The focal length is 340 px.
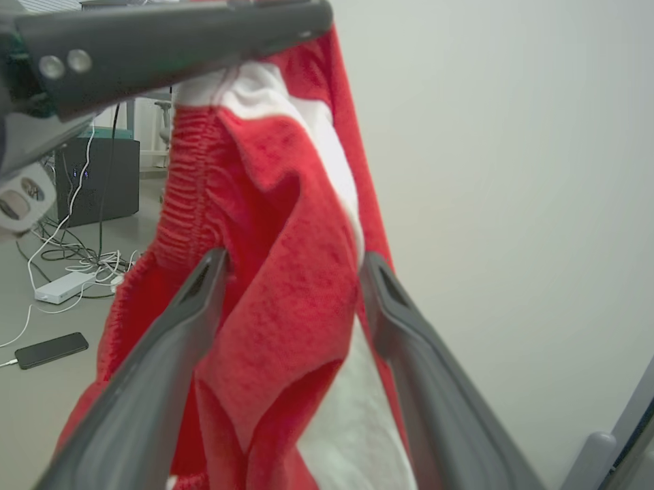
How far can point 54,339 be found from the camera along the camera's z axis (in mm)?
854

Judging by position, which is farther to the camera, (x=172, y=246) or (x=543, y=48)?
(x=543, y=48)

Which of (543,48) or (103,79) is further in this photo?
(543,48)

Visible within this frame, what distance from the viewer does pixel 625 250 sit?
522 mm

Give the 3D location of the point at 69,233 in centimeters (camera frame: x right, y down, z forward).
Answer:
(-127.7, -5.8, 153.0)

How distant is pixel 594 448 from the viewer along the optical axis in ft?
1.946

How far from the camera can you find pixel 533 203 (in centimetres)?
55.4

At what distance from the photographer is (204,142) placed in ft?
0.304

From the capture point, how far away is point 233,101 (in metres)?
0.089

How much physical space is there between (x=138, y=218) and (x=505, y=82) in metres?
2.071

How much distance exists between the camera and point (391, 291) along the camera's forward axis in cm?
9.1

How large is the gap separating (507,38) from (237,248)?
0.600 meters

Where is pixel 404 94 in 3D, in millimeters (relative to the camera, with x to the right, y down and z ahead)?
(133, -262, 590)

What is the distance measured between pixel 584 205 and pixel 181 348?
62.8cm

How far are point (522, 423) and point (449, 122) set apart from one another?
0.558m

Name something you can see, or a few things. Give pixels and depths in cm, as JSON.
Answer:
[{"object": "phone", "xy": [51, 350], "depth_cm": 81.4}]

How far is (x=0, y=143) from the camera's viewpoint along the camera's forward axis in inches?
2.57

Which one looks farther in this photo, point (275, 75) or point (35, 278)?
point (35, 278)
